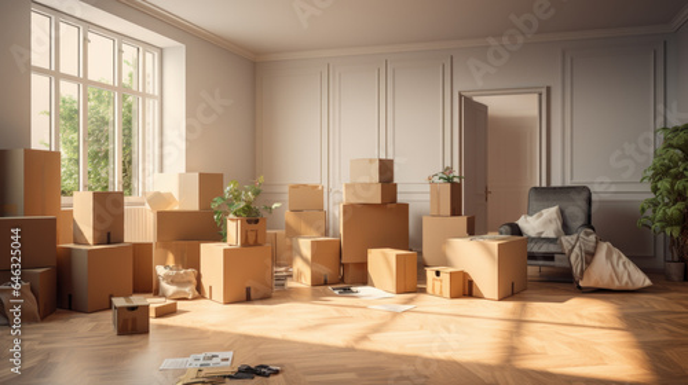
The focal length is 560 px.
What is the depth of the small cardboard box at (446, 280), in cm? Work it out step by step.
Edge pixels: (426, 283), (467, 283)
True size ≈ 35.1 cm
Apparent size = 467 - 426 = 41 px
Distance from the camera = focal length * true size / apparent size = 560 * 35.1 / 41 = 479.4 cm
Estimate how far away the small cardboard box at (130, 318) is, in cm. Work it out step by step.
Edge pixels: (130, 296), (130, 334)
True size ≈ 24.1 cm
Apparent size = 334 - 296 = 38 px
Distance from the camera = focal length * true size / apparent size = 560 * 24.1 / 38 = 355.2 cm
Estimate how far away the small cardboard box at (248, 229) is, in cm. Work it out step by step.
Edge pixels: (226, 231), (266, 231)
True size ≈ 33.7 cm
Apparent size = 266 - 226 = 40 px
Distance from the camera = focal length * true size / apparent size = 560 * 33.7 / 40 = 471.8 cm
